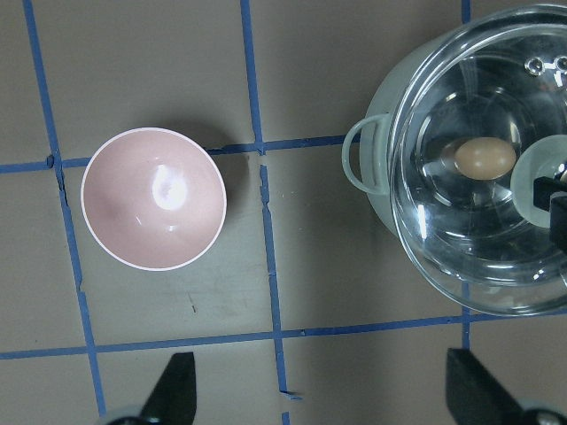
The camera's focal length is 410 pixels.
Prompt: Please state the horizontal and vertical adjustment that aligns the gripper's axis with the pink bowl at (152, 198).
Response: left by 171 millimetres / up by 39 millimetres

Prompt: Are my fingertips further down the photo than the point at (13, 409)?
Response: no

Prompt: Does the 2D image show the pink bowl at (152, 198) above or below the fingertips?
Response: above

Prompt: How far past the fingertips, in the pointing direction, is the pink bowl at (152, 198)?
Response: 327 millimetres

